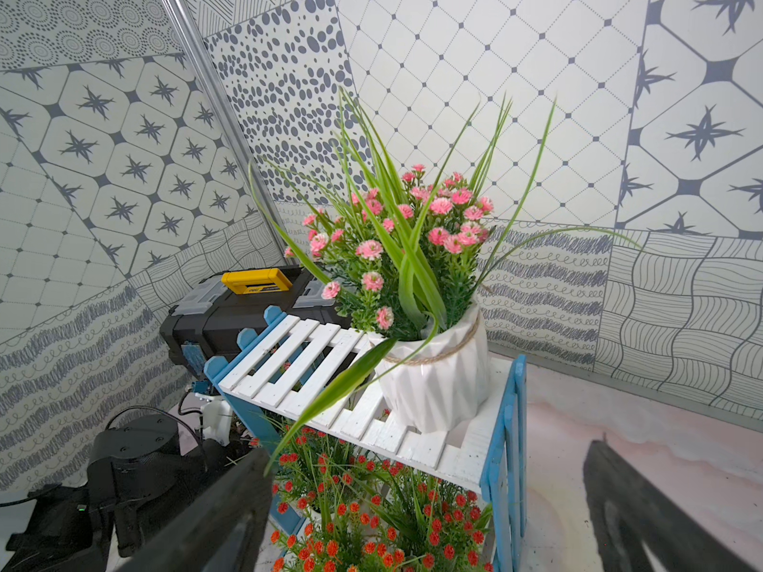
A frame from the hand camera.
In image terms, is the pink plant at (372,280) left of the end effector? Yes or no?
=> Yes
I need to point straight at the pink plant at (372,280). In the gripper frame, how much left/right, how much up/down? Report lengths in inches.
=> It's 1.0 in to the left and 0.9 in up.
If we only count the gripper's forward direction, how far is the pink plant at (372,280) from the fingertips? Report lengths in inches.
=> Looks like 2.7 in.
